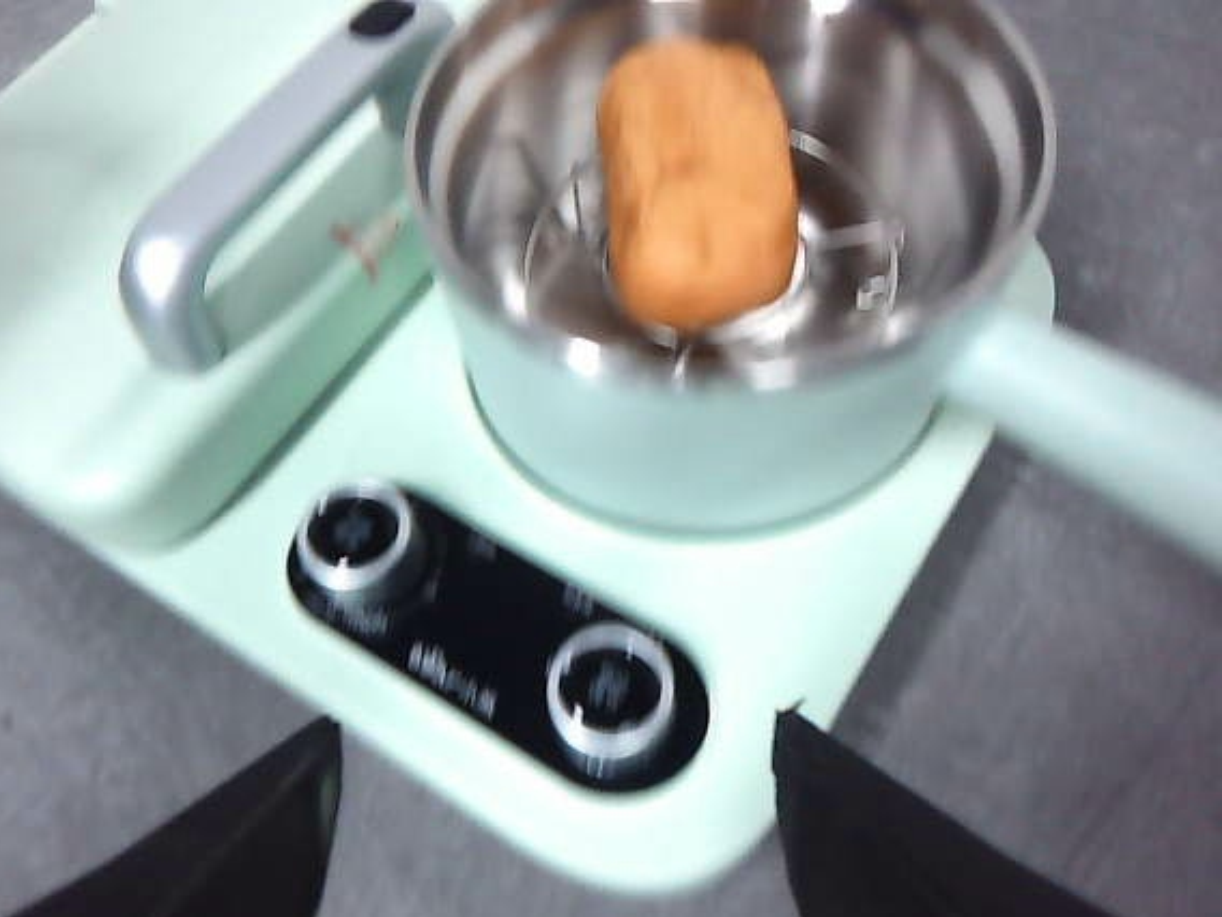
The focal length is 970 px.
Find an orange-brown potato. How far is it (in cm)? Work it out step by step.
Pixel: (689, 119)
Endpoints: (608, 191), (792, 174)
Size in the image = √((792 - 608)² + (191 - 174)²) = 185 px
Real size ≈ 4.6 cm
Depth = focal length × real size / size in the image = 970 × 4.6 / 185 = 24.1 cm
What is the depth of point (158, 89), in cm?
34.5
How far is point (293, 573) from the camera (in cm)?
28.6
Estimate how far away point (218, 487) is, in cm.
29.3
